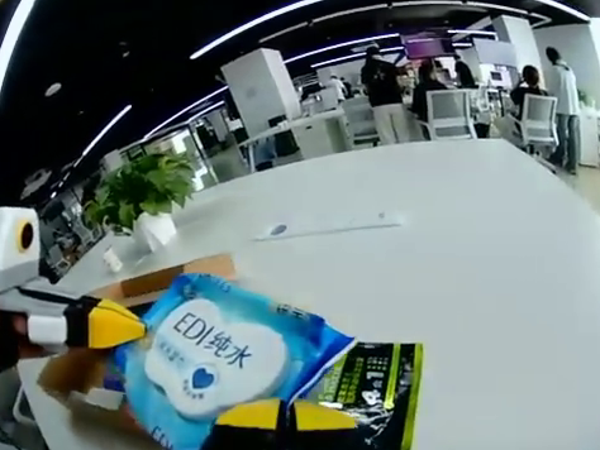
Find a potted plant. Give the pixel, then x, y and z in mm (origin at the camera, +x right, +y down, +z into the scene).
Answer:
(141, 190), at (-442, -117, 657)

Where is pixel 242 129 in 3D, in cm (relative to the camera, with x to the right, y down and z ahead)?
(-125.3, -220.5, 569.1)

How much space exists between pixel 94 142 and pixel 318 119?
4992 mm

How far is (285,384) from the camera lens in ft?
0.354

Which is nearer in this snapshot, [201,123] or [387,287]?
[387,287]

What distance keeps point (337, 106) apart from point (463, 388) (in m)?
5.446

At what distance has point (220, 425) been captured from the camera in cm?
7.2

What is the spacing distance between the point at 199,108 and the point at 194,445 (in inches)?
271.38

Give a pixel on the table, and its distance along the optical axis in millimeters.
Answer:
[476, 240], 335 millimeters

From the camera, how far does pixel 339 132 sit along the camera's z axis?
3.334 metres

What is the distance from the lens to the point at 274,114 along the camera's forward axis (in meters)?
5.217

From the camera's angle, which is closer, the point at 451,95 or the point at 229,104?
the point at 451,95

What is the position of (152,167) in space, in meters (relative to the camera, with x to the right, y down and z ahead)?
(-0.429, -0.189, 0.697)

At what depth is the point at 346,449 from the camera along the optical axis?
6.1cm

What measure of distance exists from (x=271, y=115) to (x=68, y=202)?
4.990 m

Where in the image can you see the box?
(166, 276)

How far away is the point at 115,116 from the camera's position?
4307 mm

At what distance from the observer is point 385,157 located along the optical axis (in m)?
0.820

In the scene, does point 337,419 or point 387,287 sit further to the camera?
point 387,287

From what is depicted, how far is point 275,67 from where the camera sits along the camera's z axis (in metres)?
5.000
